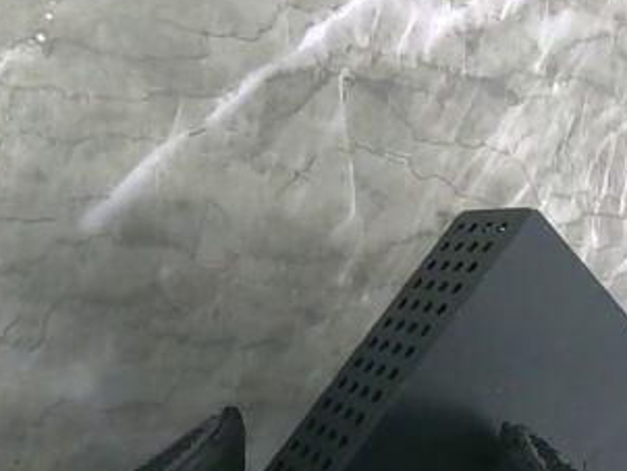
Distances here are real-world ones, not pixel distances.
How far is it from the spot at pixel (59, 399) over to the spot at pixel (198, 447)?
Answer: 3.1 centimeters
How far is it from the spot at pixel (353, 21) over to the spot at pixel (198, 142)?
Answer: 3.9 centimeters
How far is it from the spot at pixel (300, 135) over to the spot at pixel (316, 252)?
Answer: 2.2 centimeters
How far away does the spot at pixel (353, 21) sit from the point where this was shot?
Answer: 16.4 centimeters
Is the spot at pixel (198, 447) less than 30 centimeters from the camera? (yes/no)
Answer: yes
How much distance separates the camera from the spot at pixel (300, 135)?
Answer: 15.9 centimeters
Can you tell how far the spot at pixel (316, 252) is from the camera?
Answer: 16.0 centimeters
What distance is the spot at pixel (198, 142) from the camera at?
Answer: 15.2 centimeters
